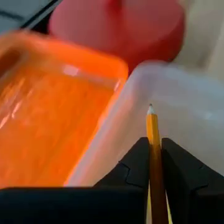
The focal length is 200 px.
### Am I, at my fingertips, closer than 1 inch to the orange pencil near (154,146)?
yes

